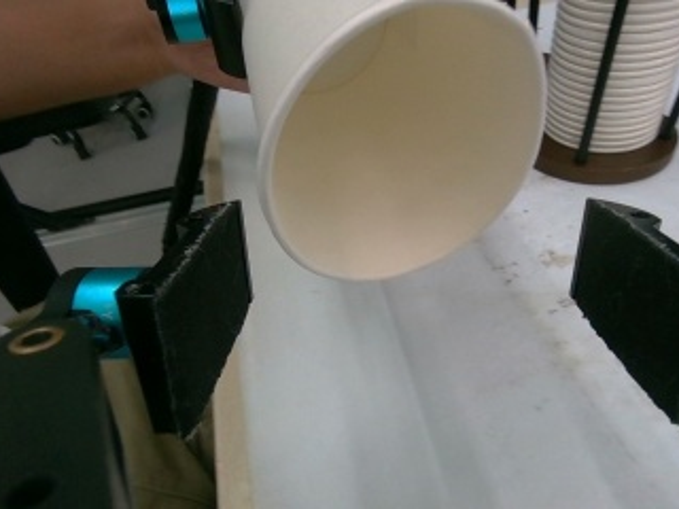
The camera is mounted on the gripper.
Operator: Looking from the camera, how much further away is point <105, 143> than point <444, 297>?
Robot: approx. 153.6 centimeters
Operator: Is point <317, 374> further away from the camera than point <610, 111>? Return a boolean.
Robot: false
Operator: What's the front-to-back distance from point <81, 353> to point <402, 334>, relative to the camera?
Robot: approx. 15.9 centimeters
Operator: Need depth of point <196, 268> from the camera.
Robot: approx. 8.7 centimeters
